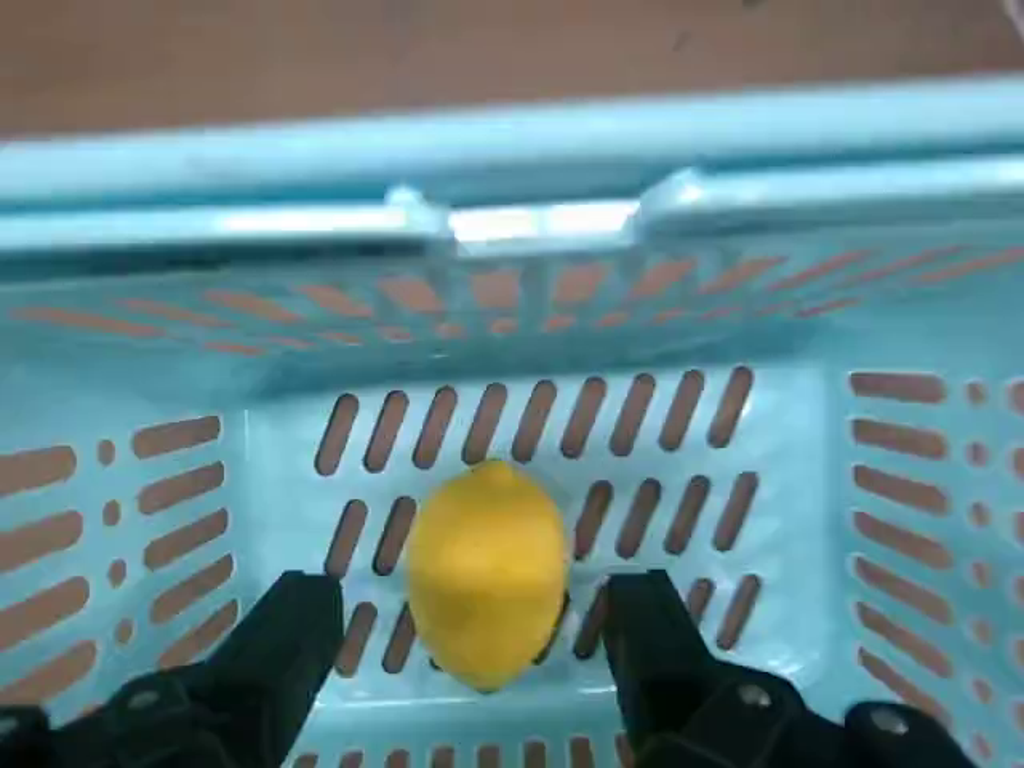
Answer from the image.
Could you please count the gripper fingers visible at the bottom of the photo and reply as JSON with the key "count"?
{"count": 2}
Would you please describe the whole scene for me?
A yellow, lemon-like object rests on the bottom of a light blue plastic basket with slotted sides and base. Black gripper fingers reach in from the lower edge of the view, one on either side of the object. A brownish surface can be seen beyond the basket and through its slots.
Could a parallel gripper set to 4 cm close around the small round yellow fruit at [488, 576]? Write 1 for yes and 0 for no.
0
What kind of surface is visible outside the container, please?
A plain brownish surface
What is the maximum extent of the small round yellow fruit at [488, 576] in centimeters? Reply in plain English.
The length of the small round yellow fruit at [488, 576] is about 8.8 cm.
